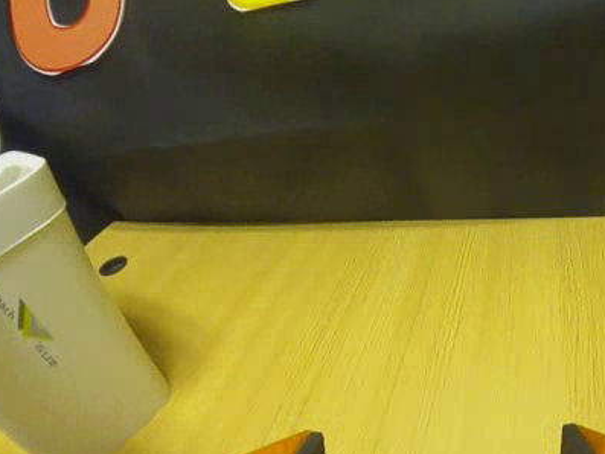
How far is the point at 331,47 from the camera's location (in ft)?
1.618

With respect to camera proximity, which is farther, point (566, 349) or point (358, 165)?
point (358, 165)

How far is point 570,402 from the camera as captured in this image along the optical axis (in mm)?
330

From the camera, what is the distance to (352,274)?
568 millimetres

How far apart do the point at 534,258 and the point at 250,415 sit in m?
0.361

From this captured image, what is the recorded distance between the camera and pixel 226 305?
583 millimetres

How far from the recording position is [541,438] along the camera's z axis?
1.024 feet

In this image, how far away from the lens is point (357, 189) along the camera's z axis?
0.610 metres

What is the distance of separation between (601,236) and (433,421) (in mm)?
328

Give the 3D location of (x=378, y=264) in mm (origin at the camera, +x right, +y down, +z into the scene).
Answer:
(90, 50, 572)

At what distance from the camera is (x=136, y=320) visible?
0.603 m

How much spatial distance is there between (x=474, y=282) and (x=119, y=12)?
1.996 ft

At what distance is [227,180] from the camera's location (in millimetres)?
673

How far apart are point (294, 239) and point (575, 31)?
0.459 m

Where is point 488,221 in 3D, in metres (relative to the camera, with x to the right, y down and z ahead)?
(0.235, -0.008, 0.585)

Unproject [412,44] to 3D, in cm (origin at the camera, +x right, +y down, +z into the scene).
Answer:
(10.3, -21.1, 45.6)

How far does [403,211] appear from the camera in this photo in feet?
2.004

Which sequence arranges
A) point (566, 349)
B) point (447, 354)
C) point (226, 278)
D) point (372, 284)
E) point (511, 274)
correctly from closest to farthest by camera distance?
point (566, 349)
point (447, 354)
point (511, 274)
point (372, 284)
point (226, 278)

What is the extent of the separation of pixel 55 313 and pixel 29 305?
2.6cm

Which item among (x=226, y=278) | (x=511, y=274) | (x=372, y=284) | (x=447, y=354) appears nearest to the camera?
(x=447, y=354)

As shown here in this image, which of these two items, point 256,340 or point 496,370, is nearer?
point 496,370

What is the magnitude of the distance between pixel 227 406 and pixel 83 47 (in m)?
0.585

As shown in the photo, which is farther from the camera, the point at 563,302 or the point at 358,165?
the point at 358,165
